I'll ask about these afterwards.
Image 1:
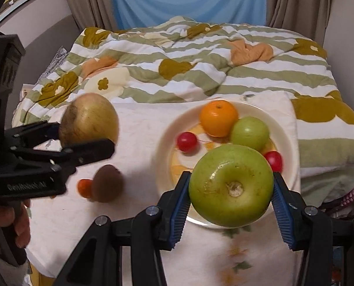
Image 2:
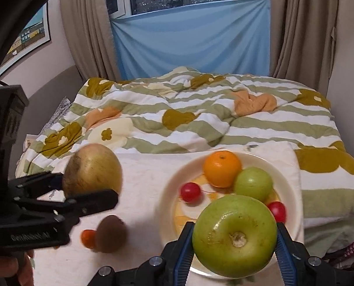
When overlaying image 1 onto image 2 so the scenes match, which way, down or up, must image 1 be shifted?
down

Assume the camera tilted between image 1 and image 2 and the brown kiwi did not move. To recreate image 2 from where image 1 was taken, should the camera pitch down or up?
up

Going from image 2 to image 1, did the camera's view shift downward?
yes

